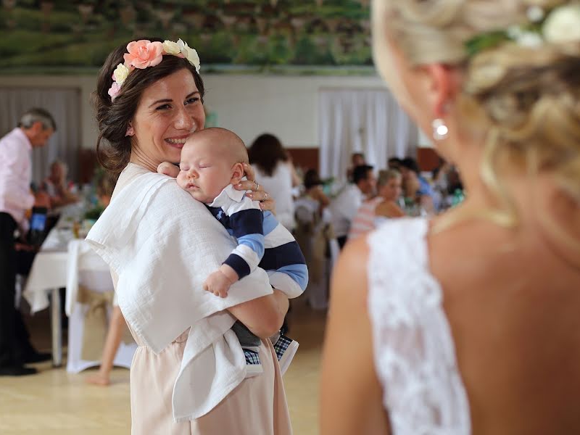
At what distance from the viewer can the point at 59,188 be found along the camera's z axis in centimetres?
1018

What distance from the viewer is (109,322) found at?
18.8ft

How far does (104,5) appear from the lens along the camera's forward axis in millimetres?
16511

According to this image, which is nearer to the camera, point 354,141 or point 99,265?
point 99,265

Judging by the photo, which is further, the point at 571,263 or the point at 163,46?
the point at 163,46

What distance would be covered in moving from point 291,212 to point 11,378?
2768 millimetres

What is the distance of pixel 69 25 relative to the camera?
649 inches

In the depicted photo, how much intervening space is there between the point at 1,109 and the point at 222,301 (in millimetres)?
16119

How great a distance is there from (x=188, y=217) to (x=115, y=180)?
1.93 feet

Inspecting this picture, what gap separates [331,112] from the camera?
17723 millimetres

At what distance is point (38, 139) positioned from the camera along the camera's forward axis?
5836 millimetres

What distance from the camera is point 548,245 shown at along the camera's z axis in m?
0.88

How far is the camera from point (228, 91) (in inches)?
673

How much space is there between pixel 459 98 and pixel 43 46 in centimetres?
1685

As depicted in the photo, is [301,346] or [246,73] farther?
[246,73]

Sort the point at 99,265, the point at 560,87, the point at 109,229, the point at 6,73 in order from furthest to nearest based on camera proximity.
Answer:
the point at 6,73 → the point at 99,265 → the point at 109,229 → the point at 560,87

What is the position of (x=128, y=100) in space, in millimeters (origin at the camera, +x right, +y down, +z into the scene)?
(-412, -299, 1973)

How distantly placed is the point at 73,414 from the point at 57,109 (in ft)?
42.3

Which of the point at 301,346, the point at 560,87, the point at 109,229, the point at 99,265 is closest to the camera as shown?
the point at 560,87

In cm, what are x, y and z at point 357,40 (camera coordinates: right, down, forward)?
(152, -400, 1739)

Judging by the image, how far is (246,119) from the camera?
17.2 metres

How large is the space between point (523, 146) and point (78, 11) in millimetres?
16937

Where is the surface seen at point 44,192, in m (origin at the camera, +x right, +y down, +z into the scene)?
(-2.99, -0.30, 9.41)
